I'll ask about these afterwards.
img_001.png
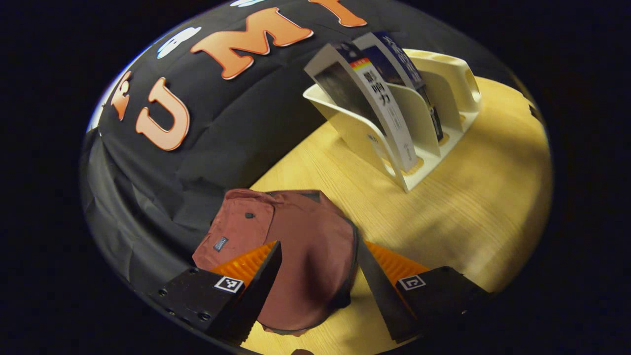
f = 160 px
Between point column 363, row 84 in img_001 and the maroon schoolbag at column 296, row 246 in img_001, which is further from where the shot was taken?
The maroon schoolbag at column 296, row 246 in img_001

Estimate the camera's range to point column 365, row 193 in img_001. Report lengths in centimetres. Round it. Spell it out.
Twenty-eight centimetres

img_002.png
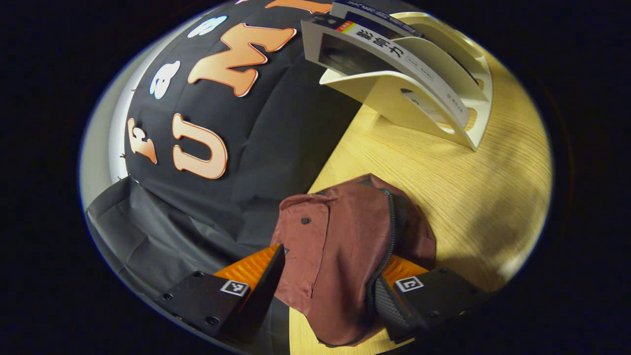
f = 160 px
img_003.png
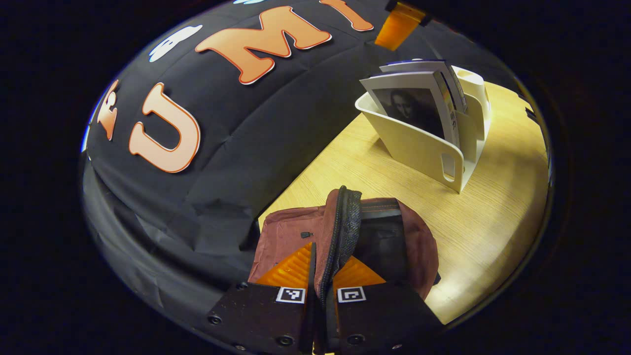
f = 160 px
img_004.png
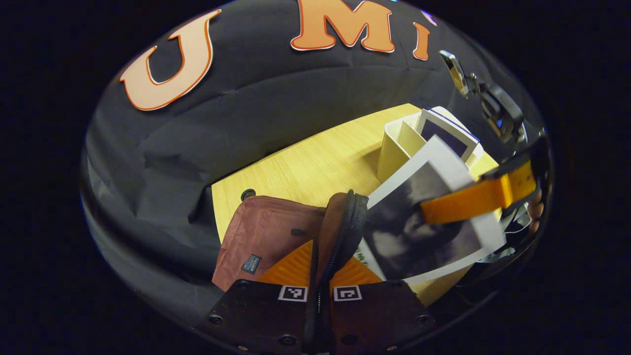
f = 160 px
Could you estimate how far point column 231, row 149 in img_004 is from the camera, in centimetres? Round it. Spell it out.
Forty-two centimetres

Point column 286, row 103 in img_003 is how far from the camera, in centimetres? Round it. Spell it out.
Forty-three centimetres

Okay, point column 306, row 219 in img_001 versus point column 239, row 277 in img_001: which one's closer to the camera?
Point column 239, row 277 in img_001

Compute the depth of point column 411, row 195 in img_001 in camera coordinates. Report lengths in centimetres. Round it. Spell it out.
Twenty-two centimetres

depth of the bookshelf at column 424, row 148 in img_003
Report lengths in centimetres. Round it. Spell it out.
Twenty-two centimetres

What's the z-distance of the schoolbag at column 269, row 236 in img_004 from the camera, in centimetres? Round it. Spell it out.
Thirty-one centimetres

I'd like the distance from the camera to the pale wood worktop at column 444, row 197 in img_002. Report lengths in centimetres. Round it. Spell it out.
Sixteen centimetres

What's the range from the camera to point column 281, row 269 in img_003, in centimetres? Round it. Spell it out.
Nine centimetres

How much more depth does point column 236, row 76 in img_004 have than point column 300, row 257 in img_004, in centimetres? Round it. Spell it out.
Fourteen centimetres

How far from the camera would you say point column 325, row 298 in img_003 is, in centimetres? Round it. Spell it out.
Seven centimetres

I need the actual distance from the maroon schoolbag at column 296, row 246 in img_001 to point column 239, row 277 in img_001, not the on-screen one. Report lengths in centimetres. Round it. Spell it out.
Sixteen centimetres

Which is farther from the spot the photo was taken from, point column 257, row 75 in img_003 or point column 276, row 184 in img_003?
Point column 276, row 184 in img_003

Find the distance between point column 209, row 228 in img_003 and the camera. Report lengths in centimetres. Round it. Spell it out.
Fifty-three centimetres

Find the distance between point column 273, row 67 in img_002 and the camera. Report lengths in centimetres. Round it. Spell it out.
Thirty-eight centimetres

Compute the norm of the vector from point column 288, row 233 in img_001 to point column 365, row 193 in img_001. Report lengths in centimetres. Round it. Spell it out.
Sixteen centimetres

